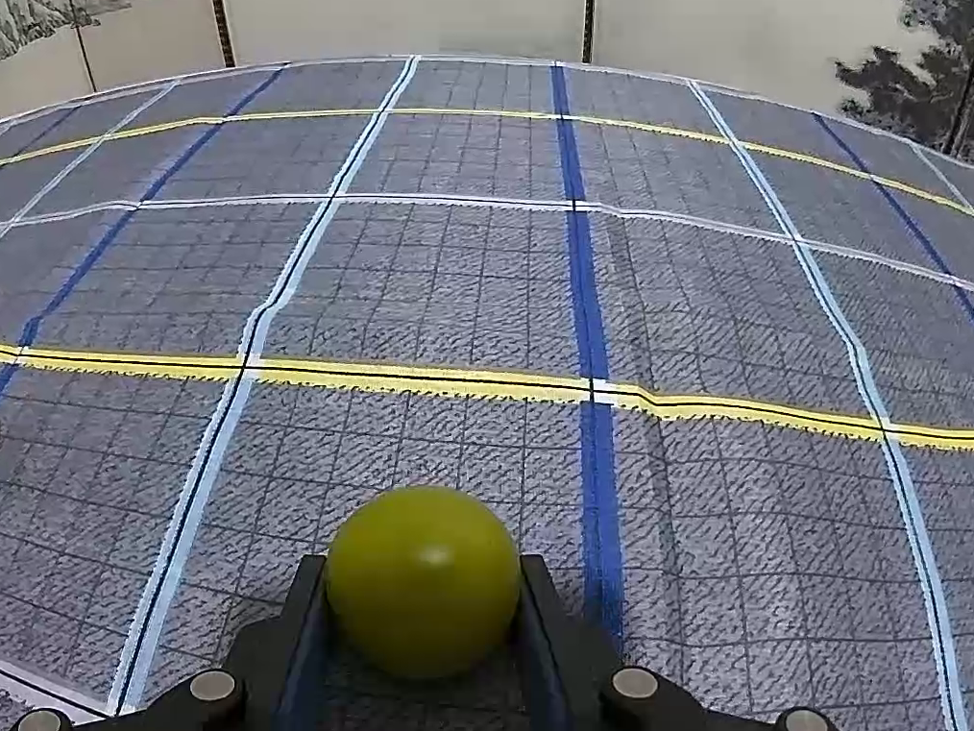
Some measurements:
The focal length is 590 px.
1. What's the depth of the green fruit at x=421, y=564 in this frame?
~9.5 centimeters
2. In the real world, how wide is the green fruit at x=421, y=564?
~3.4 centimeters
